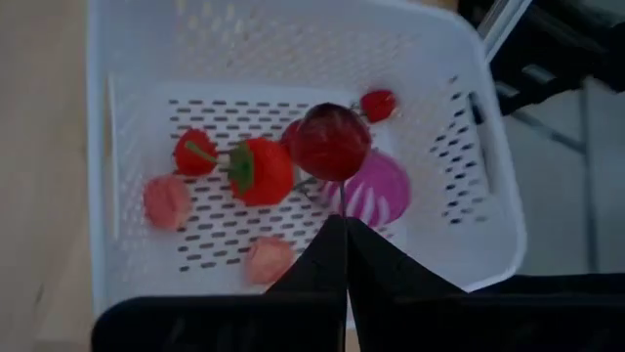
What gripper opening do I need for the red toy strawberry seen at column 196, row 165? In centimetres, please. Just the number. 2.3
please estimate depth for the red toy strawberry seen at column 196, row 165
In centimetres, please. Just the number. 17.8
